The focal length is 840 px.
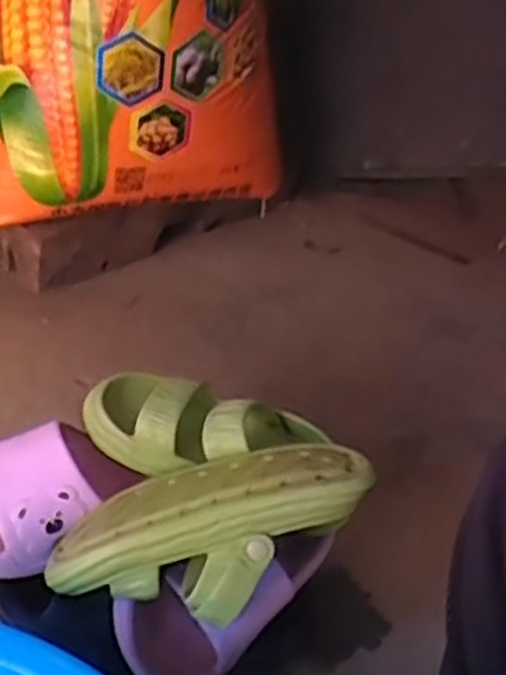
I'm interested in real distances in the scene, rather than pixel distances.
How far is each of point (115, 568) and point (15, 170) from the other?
56.8cm

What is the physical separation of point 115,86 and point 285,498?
539 millimetres

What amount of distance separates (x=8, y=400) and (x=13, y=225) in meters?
0.225

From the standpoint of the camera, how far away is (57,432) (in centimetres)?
64.9

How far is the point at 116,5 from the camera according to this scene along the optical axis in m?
0.864

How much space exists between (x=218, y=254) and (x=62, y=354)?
0.954 feet

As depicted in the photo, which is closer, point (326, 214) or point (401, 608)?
point (401, 608)

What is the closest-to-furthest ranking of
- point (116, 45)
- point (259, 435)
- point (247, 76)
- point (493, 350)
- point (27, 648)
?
point (27, 648) → point (259, 435) → point (116, 45) → point (247, 76) → point (493, 350)

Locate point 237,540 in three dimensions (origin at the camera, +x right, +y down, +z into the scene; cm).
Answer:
(-1.0, 14.0, 57.3)

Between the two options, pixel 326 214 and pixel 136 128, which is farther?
pixel 326 214

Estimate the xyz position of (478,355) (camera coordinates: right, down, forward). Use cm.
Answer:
(29.0, 2.4, 109.1)

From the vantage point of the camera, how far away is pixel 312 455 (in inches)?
24.12

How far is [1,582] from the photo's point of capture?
0.654 m

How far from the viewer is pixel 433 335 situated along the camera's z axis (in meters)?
1.109

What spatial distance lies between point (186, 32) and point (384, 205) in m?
0.526

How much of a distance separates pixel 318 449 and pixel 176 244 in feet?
2.117

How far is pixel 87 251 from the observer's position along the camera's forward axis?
3.496 feet

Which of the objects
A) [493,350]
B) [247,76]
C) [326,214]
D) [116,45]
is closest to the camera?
[116,45]

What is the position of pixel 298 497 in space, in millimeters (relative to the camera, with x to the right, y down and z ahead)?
(31, 110, 572)

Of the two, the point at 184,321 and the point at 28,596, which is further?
the point at 184,321

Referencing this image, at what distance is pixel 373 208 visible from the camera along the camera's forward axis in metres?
1.332

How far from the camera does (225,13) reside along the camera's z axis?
3.005ft

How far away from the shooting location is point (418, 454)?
0.940 meters
